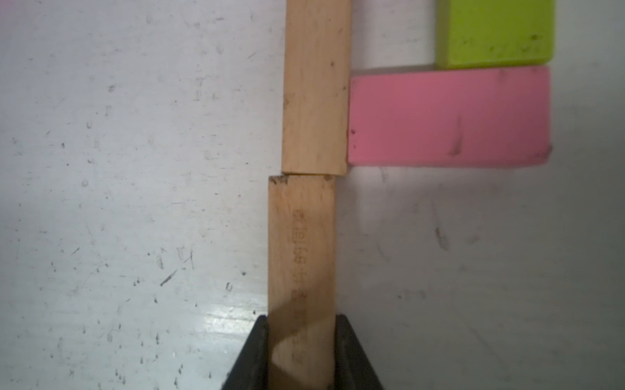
<question>Where along the depth axis is the spot at (376, 108), counting from the camera (centimeters)? Spell it out.</question>
<answer>eight centimetres</answer>
<question>how far away is the spot at (360, 108) from the camera in this shot
Use centimeters. Spell it out.</question>
<answer>eight centimetres</answer>
<question>What's the range from the camera to the spot at (290, 27) (centimeters)? Spell it out.</question>
<answer>nine centimetres</answer>
<question>For the log: distance between the spot at (376, 108) and the spot at (117, 229) (centimeters)? Spell it out.</question>
<answer>thirteen centimetres</answer>
<question>Which one is closer to the lens, the spot at (237, 14) or the spot at (478, 51), in this image?</question>
<answer>the spot at (478, 51)</answer>
<question>i need the depth for the spot at (117, 229)
Use centimeters. Spell it out.</question>
<answer>twelve centimetres</answer>
